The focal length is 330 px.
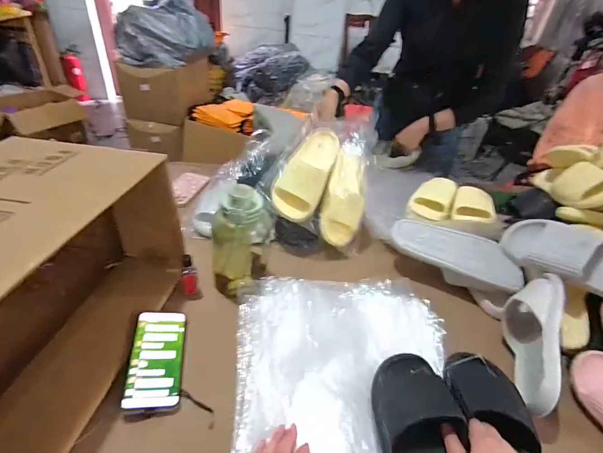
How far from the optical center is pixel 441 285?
775mm

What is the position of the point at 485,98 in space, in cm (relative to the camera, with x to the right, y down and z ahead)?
(61.5, -42.5, 110.6)

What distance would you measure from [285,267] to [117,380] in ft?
1.372

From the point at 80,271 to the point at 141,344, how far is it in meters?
0.176

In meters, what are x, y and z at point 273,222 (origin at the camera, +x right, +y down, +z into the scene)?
(-0.068, -0.009, 0.799)

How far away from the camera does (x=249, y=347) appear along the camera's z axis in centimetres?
51.8

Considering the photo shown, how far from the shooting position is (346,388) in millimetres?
525

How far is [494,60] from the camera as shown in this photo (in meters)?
1.055

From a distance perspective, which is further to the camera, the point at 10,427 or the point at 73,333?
the point at 73,333

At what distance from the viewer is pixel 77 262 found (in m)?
0.565

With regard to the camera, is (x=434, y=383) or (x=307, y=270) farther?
(x=307, y=270)

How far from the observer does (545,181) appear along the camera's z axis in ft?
3.241

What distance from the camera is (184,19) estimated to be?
2130mm

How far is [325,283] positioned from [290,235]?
21.1 cm

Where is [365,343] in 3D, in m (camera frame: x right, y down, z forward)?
(0.111, 0.205, 0.580)

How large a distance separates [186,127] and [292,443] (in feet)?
7.342

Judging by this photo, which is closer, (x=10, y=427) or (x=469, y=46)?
(x=10, y=427)

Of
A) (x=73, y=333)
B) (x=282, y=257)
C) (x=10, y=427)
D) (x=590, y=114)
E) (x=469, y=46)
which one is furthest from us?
(x=590, y=114)

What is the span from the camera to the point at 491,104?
3.639 feet

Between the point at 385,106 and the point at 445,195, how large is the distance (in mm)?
478

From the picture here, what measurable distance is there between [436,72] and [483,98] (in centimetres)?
17.9

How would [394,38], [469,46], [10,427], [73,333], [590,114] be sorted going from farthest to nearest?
[590,114]
[394,38]
[469,46]
[73,333]
[10,427]

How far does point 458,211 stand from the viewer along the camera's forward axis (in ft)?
3.034
